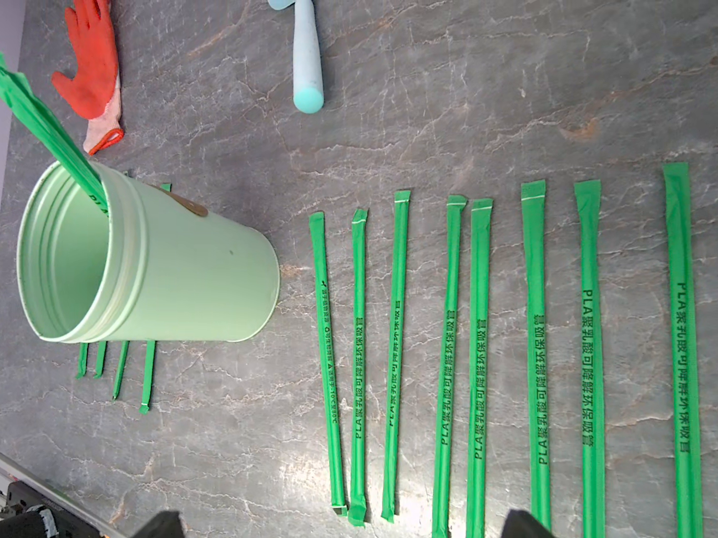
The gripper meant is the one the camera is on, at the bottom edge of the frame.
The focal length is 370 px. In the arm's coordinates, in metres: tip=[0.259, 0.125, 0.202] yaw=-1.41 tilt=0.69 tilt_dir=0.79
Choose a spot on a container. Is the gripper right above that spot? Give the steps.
Container: at (195, 277)
Spot straight below the gripper: (456, 420)
Gap right in the image: about -0.158 m
Gap up in the image: about 0.092 m
Image right, in the arm's axes = (cos(yaw), sin(yaw)) = (cos(-1.41), sin(-1.41)) = (0.160, -0.987)
Image up, in the arm's axes = (-sin(yaw), cos(yaw)) = (0.987, 0.160)
Move = gap right * image right + gap up * image up = -0.158 * (0.160, -0.987) + 0.092 * (0.987, 0.160) = (0.066, 0.171) m
New position = tip + move = (0.259, 0.125) + (0.066, 0.171) = (0.325, 0.296) m
Length of the move = sqrt(0.066^2 + 0.171^2) = 0.183 m
Lined up (within 0.02 m)? 0.183 >= 0.02, so no
